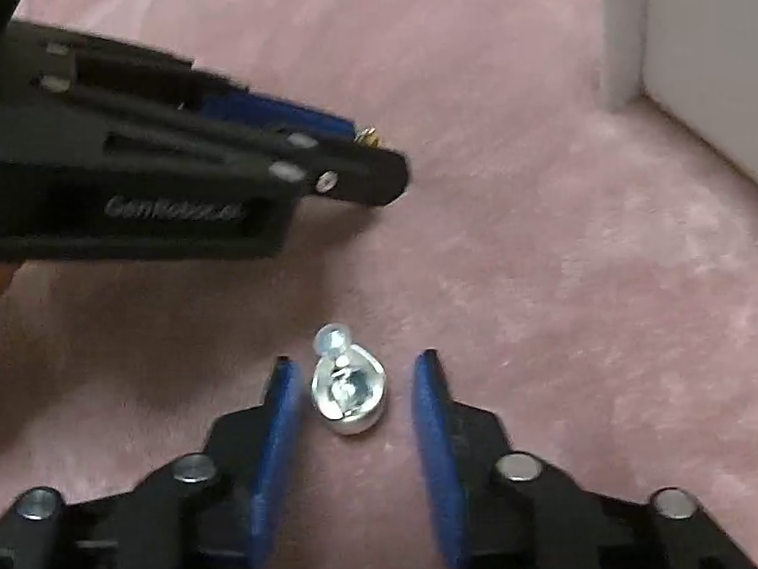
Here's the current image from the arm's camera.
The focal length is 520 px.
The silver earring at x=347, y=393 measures 18 millimetres across.
